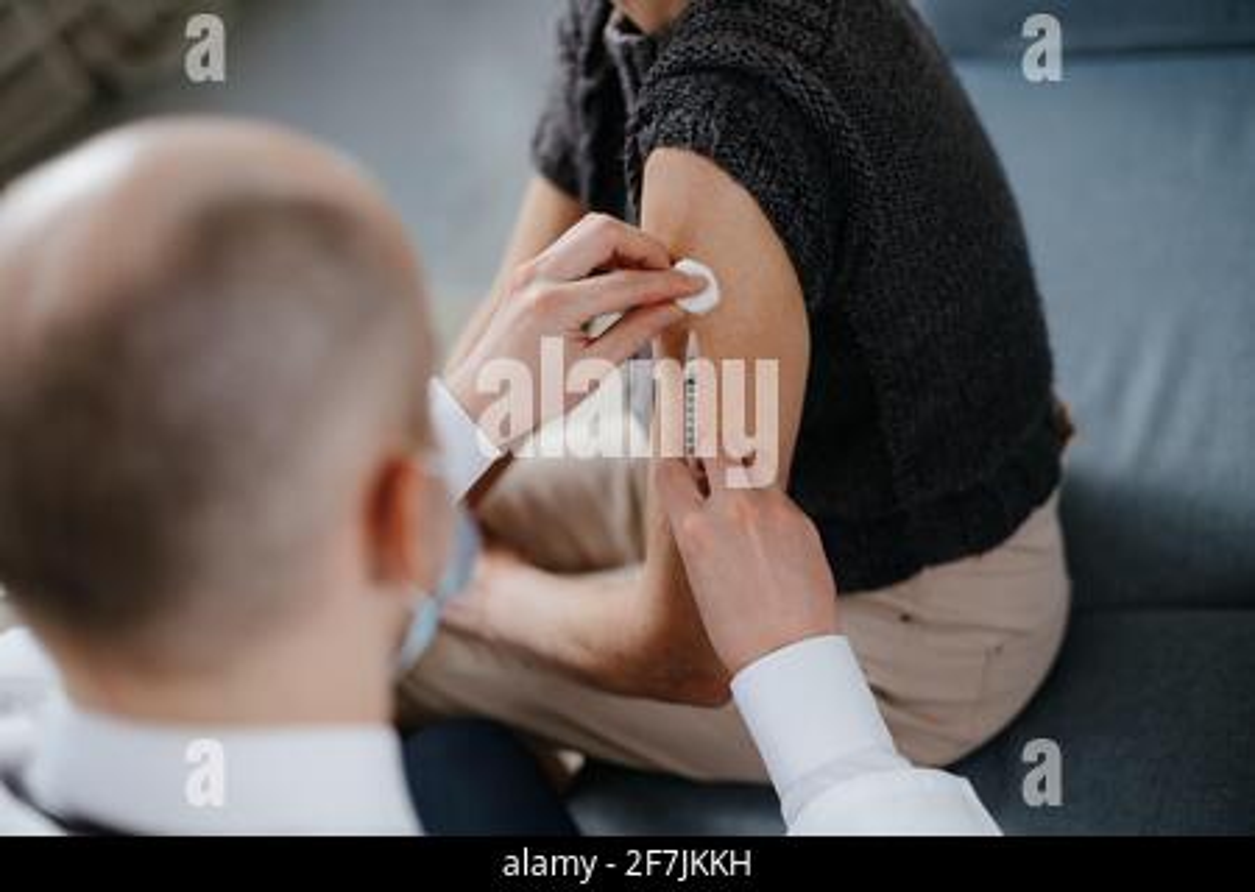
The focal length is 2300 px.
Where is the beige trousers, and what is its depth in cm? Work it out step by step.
Position in the image: (896, 639)
Opposite edges: (444, 634), (1058, 645)
Apparent size = sqrt((1058 - 444)**2 + (645 - 634)**2) = 614 px
Physical size ~ 38.8 cm
Depth = focal length * physical size / apparent size = 2300 * 38.8 / 614 = 145.3 cm
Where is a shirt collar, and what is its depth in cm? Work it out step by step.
Position in the image: (218, 779)
Opposite edges: (29, 765), (405, 790)
Apparent size = sqrt((405 - 29)**2 + (790 - 765)**2) = 377 px
Physical size ~ 16.6 cm
Depth = focal length * physical size / apparent size = 2300 * 16.6 / 377 = 101.3 cm
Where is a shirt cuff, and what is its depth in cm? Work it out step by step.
Position in the image: (810, 709)
Opposite edges: (748, 667), (896, 759)
Apparent size = sqrt((896 - 748)**2 + (759 - 667)**2) = 174 px
Physical size ~ 9.2 cm
Depth = focal length * physical size / apparent size = 2300 * 9.2 / 174 = 121.6 cm
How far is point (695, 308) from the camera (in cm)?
124.7
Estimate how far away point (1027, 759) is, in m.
1.442
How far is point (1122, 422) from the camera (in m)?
1.647
